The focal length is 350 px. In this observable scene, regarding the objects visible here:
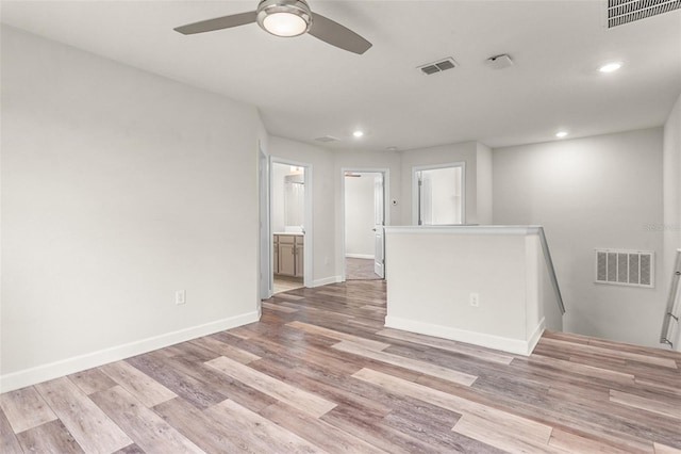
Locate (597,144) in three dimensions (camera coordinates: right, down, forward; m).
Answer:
(3.90, -1.25, 5.29)

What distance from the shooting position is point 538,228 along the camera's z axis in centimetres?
327

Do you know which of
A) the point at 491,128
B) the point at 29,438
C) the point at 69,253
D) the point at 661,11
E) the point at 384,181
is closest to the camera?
the point at 29,438

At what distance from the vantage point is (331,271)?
6289 millimetres

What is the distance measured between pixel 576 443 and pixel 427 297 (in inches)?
70.7

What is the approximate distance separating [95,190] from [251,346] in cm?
178

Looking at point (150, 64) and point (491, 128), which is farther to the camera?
point (491, 128)

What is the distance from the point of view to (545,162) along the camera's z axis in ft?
18.8

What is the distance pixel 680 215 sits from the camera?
12.0 ft

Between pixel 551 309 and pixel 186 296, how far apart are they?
4105 mm

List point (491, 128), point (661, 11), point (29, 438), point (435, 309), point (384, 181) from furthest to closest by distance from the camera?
point (384, 181) → point (491, 128) → point (435, 309) → point (661, 11) → point (29, 438)

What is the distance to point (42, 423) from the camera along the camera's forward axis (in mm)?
1938

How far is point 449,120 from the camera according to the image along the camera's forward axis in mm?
4570

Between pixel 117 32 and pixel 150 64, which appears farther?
pixel 150 64

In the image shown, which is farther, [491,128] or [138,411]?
[491,128]

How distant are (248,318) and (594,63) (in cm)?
399

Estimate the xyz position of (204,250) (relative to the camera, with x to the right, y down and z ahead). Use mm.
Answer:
(-1324, 234, 3402)

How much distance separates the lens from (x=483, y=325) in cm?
312

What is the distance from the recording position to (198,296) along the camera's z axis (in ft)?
11.0

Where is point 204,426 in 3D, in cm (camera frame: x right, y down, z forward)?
(-74, 108, 189)

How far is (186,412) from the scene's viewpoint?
6.65 feet

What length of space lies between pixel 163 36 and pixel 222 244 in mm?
1878

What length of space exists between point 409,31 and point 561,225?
4.66m
